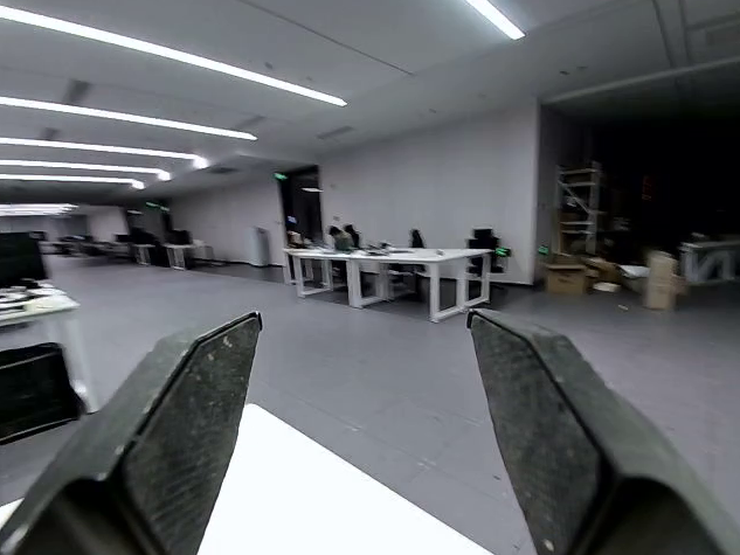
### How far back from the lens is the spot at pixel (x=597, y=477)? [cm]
Around 5.0 cm

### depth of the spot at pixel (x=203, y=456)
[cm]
Around 6.8 cm

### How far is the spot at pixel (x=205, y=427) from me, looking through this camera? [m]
Around 0.069 m

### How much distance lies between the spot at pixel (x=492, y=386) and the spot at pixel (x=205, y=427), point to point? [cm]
Around 6.5 cm

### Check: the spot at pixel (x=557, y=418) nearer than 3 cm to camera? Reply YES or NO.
NO

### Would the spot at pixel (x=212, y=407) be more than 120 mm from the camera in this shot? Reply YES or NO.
NO

